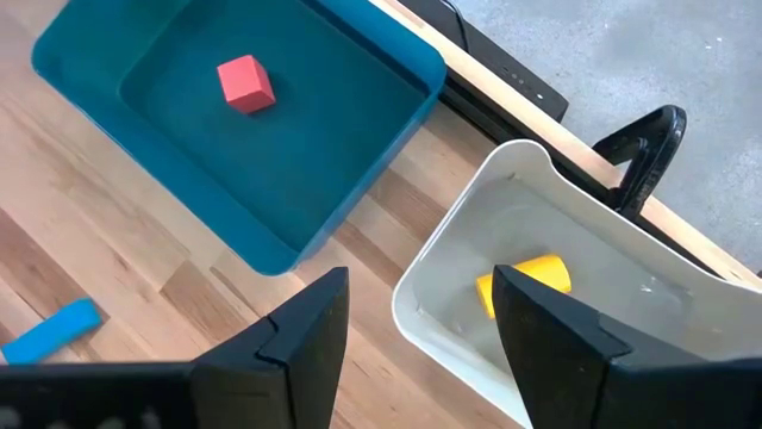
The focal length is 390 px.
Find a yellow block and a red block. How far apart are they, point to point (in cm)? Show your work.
Yellow block: pixel (543, 268), depth ≈ 27.3 cm
Red block: pixel (247, 88), depth ≈ 29.9 cm
Difference across the image ≈ 25.8 cm
Depth difference = 29.9 - 27.3 = 2.6 cm
Total distance = √(difference across the image² + depth difference²) = √(25.8² + 2.6²) = 25.9 cm
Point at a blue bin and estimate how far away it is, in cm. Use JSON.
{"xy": [270, 172], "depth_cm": 32.7}
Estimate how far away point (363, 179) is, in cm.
24.9
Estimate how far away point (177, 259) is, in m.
0.329
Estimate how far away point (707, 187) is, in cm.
108.1
